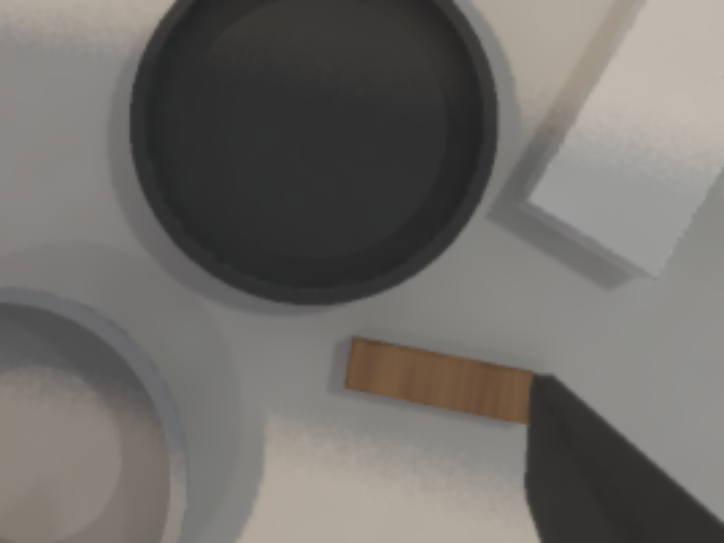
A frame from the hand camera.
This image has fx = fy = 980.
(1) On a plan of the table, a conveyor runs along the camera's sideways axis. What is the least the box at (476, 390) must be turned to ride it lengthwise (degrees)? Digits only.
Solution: 11
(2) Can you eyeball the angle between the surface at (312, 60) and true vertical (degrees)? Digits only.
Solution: 90
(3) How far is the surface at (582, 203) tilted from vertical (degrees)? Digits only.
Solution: 90
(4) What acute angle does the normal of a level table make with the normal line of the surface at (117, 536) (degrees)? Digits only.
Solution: 41
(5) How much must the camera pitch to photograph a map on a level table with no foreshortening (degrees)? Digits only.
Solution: 2
